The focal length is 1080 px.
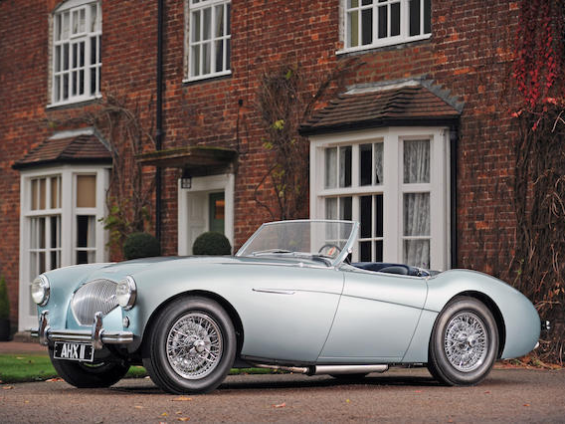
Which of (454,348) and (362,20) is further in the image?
(362,20)

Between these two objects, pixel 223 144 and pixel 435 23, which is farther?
pixel 223 144

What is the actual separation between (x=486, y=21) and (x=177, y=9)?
5335 mm

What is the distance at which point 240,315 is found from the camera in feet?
23.7

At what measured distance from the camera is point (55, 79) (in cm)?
1756

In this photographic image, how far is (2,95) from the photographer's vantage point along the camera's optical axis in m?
18.5

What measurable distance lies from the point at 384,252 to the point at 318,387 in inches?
164

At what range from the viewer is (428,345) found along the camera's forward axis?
7.99m

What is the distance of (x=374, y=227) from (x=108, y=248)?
17.4ft

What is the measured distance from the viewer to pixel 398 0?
12.6m

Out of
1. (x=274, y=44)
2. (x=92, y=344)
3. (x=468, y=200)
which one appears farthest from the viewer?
(x=274, y=44)

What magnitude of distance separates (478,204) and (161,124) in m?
5.66

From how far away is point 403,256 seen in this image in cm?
1212

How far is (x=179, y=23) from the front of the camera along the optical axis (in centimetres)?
1545

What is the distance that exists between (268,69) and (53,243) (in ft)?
16.0

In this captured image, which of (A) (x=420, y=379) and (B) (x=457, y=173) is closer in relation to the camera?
(A) (x=420, y=379)

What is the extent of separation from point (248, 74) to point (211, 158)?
124 centimetres

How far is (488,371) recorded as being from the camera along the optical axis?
322 inches

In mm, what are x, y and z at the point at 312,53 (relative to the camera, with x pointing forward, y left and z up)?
(13522, -381, 1990)

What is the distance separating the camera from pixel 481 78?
11.8 metres

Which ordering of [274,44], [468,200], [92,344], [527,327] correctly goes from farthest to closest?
[274,44]
[468,200]
[527,327]
[92,344]

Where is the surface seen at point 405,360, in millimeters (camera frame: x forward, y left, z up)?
(7919, -903, -1093)

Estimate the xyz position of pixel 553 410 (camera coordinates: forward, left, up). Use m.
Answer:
(6.47, -1.63, -1.19)
